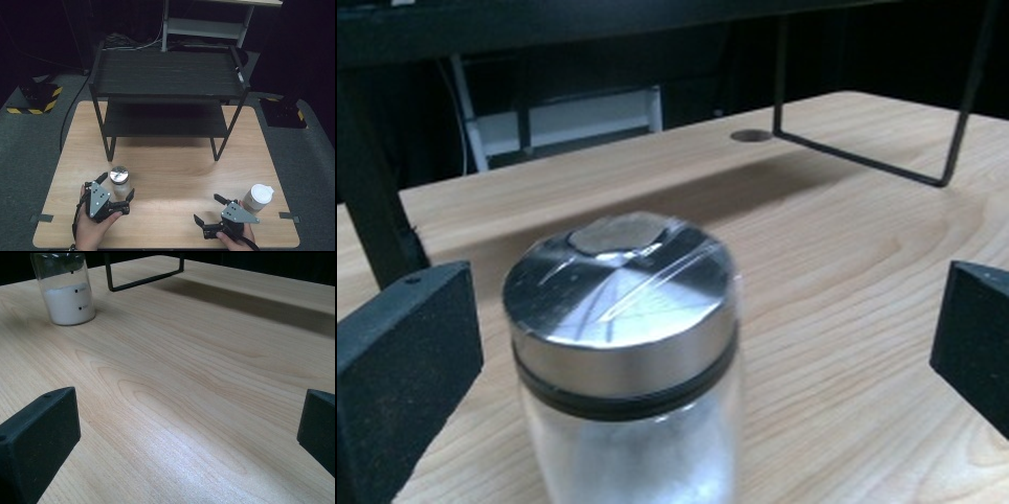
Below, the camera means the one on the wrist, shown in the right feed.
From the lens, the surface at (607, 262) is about 9.2 cm away.
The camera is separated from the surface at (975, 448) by 15.7 cm.
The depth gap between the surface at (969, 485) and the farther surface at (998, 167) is 22.6 cm.
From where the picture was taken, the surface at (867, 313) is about 22.0 cm away.
